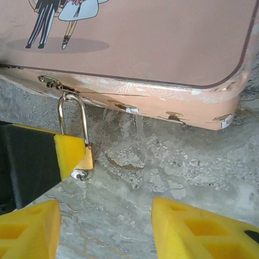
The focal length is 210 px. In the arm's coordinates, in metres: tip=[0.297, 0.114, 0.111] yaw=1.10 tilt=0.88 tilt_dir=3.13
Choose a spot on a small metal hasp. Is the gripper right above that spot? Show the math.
Small metal hasp: at (51, 80)
Spot straight below the gripper: (160, 203)
Error right in the image ≈ -0.052 m
Error up in the image ≈ 0.088 m
Image right, in the arm's axes = (cos(yaw), sin(yaw)) = (cos(1.10), sin(1.10)) = (0.454, 0.891)
Image up, in the arm's axes = (-sin(yaw), cos(yaw)) = (-0.891, 0.454)
Move = error right × image right + error up × image up = -0.052 × (0.454, 0.891) + 0.088 × (-0.891, 0.454) = (-0.102, -0.006) m
Target = tip + move = (0.297, 0.114) + (-0.102, -0.006) = (0.195, 0.108) m
Distance to move = √((-0.102)² + (-0.006)²) = 0.102 m
Lined up (within 0.02 m)? 0.102 ≥ 0.02, so no
